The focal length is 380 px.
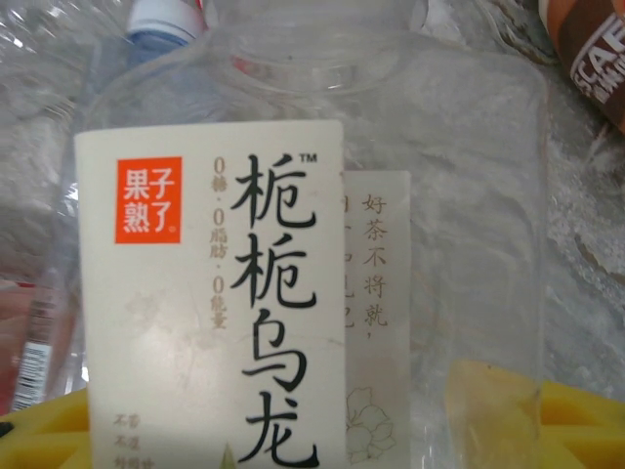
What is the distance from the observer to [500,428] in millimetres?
61

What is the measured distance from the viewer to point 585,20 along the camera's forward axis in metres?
0.144

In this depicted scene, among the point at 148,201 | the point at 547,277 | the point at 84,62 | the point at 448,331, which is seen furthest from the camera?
the point at 84,62

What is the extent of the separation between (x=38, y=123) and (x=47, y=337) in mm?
111

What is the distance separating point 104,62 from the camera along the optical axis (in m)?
0.199

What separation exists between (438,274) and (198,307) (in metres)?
0.116

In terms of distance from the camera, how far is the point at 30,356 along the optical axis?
0.513 ft

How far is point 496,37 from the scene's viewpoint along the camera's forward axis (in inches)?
7.44

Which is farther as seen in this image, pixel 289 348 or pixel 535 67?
pixel 535 67

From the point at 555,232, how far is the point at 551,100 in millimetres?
65

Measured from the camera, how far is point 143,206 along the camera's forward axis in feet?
0.165

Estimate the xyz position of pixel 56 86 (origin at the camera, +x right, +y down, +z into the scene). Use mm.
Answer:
(-136, -78, 199)

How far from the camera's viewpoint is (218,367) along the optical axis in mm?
51

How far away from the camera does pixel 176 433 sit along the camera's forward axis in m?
0.051

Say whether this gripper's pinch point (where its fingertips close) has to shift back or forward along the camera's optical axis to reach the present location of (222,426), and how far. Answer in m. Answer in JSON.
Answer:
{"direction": "back", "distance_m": 0.043}

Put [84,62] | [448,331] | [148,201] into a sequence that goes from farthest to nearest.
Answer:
[84,62]
[448,331]
[148,201]

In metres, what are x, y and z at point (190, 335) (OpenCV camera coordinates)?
(-0.016, 0.013, 0.051)

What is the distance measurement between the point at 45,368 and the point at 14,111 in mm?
134

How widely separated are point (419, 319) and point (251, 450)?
10.4 cm

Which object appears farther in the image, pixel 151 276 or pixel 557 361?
pixel 557 361

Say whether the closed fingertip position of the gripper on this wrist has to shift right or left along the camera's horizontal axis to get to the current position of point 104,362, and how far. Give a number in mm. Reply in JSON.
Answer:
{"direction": "left", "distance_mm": 30}

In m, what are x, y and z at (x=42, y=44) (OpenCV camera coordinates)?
(-0.147, -0.103, 0.204)

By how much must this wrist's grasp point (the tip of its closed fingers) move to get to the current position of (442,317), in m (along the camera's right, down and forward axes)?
(0.048, -0.004, 0.051)

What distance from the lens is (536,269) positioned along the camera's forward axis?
0.515 feet

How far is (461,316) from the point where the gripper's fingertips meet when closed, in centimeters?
7.5

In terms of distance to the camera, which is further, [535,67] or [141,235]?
[535,67]
